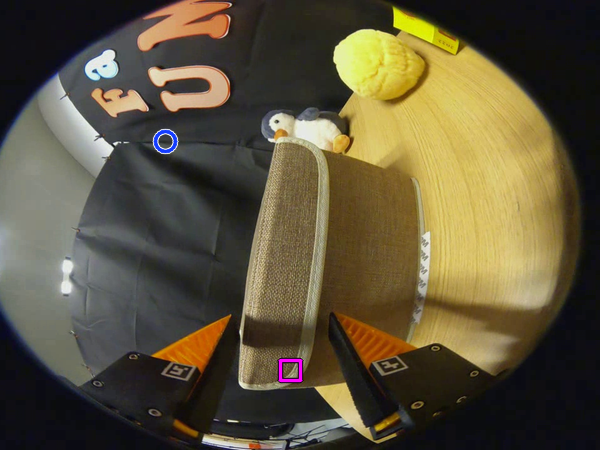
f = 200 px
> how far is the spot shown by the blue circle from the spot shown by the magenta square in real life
It comes to 124.4 cm.
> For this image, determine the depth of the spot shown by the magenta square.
Estimated at 11.8 cm.
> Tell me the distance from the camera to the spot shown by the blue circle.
Depth: 87.3 cm.
